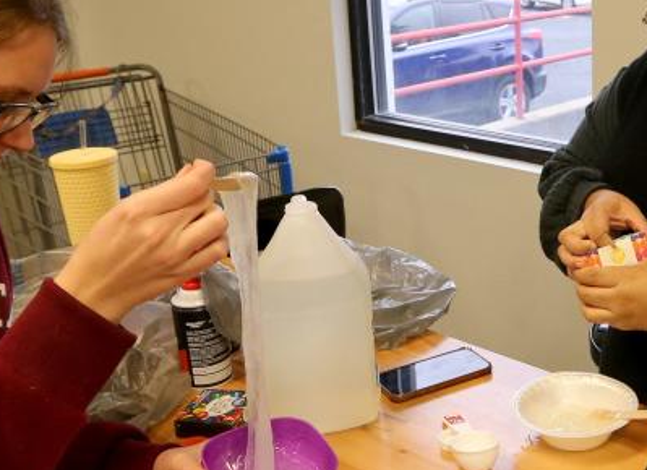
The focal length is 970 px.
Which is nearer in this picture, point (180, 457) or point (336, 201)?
point (180, 457)

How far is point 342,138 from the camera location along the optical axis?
10.1 feet

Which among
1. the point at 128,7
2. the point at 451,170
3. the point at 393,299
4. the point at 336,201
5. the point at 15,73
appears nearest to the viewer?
the point at 15,73

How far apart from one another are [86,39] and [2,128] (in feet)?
10.3

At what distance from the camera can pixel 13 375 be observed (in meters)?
0.86

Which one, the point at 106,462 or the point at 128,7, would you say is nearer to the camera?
the point at 106,462

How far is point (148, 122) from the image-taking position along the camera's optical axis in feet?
11.3

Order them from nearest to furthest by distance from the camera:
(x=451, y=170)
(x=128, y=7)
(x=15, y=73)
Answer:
1. (x=15, y=73)
2. (x=451, y=170)
3. (x=128, y=7)

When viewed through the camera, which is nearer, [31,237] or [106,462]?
[106,462]

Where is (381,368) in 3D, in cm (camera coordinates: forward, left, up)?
(142, -9, -20)

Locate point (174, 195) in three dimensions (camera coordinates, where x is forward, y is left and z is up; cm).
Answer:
(97, 15, 4)

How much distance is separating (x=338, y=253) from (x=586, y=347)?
4.81 ft

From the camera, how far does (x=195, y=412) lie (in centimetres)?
134

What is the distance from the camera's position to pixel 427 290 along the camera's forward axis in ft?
5.13

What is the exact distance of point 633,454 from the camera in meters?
1.12

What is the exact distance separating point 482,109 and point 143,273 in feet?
7.52

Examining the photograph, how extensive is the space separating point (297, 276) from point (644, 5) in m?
1.34

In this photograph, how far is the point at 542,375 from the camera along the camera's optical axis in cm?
133

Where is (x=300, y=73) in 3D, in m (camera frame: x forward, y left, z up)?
(3.16, 0.07, 0.51)

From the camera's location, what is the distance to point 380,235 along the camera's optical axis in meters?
3.10

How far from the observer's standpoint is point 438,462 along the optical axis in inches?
45.4

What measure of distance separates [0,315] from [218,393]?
326 millimetres

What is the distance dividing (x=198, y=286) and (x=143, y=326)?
126 millimetres
